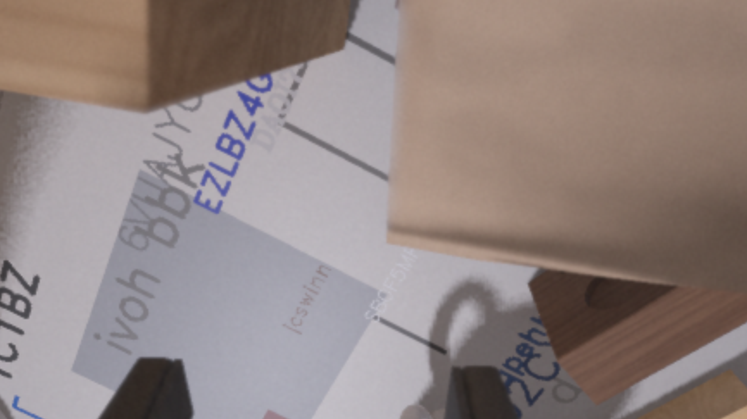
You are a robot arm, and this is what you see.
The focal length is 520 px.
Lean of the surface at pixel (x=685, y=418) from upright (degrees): 0°
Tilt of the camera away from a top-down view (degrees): 20°
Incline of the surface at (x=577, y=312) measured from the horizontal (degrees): 90°
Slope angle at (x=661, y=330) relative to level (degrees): 0°
